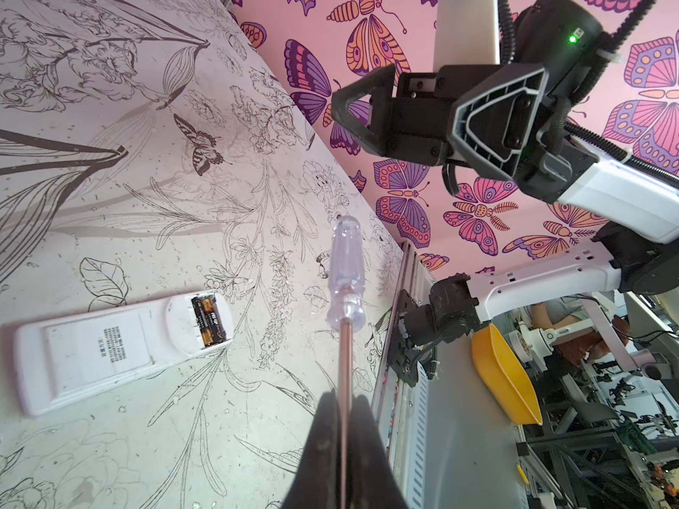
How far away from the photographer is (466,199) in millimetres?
728

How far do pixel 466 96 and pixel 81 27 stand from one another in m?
0.449

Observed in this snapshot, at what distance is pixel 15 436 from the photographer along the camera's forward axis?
6.94 inches

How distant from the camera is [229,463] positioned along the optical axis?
25.3 centimetres

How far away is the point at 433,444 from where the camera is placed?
47.7cm

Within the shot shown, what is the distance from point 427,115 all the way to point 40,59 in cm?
38.1

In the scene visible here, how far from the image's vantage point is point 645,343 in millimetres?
672

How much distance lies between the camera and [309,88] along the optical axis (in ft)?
2.339

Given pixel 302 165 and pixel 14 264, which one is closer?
pixel 14 264

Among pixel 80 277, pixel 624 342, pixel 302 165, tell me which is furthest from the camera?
pixel 624 342

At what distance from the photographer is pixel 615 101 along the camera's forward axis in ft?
1.827

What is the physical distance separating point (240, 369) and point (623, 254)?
0.509 metres

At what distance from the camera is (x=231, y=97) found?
0.496 meters

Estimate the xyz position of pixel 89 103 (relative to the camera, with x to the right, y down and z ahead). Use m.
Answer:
(-0.263, -0.149, 0.302)

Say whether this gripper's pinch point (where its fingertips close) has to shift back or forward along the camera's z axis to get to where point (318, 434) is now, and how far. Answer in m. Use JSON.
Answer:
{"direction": "back", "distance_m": 0.020}

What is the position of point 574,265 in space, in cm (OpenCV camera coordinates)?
(34.2, 1.4, 41.2)

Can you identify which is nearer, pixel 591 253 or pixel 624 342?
pixel 591 253

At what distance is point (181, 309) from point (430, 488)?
422 millimetres

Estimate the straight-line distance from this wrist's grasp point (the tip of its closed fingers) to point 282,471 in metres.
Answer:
0.245

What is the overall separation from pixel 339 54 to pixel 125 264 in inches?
24.77

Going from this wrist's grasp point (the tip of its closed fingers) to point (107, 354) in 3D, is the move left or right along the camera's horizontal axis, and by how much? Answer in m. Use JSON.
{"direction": "left", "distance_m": 0.168}

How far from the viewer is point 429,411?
0.514 metres

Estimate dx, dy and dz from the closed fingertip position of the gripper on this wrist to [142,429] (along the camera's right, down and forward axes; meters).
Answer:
(-0.149, 0.075, 0.125)

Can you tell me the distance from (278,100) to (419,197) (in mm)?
409

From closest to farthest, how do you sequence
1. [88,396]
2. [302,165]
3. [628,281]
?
1. [88,396]
2. [628,281]
3. [302,165]

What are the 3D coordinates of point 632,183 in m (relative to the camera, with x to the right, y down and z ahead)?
(0.314, -0.071, 0.302)

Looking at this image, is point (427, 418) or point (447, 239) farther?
point (447, 239)
